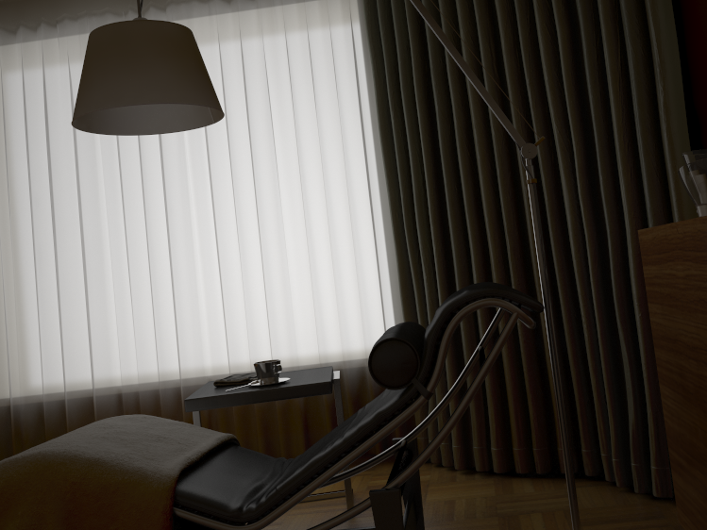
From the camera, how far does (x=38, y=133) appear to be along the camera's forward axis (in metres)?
4.16

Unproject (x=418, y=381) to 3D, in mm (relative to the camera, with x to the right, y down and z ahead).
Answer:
(161, 285, 2068)

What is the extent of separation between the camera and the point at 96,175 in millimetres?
4105

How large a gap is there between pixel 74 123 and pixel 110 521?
1159 mm

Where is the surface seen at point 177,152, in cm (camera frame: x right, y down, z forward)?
(-85, -55, 404)

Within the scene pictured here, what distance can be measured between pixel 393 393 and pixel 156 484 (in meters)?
0.64

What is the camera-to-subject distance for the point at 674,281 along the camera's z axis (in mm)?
1971

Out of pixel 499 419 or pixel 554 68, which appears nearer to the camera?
pixel 554 68

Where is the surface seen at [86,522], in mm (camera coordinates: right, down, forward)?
(-660, 637, 2153)

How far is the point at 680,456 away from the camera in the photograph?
2.17 meters

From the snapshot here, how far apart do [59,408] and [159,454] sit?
202 cm

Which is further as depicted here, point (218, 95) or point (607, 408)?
point (218, 95)

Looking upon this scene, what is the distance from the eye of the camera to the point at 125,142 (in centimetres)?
408

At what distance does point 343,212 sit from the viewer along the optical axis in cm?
396

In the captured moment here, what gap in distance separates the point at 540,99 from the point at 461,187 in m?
0.53

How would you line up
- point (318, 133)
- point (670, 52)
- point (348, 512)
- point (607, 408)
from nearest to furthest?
point (348, 512) → point (670, 52) → point (607, 408) → point (318, 133)

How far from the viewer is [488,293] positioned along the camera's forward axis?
2048 millimetres

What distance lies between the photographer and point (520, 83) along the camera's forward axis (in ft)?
10.5

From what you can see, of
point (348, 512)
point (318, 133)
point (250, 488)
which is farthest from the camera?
point (318, 133)

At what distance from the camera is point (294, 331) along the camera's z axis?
3.96 m

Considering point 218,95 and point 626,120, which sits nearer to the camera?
point 626,120

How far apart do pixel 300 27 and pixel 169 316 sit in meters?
1.53

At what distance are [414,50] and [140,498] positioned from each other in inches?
87.2
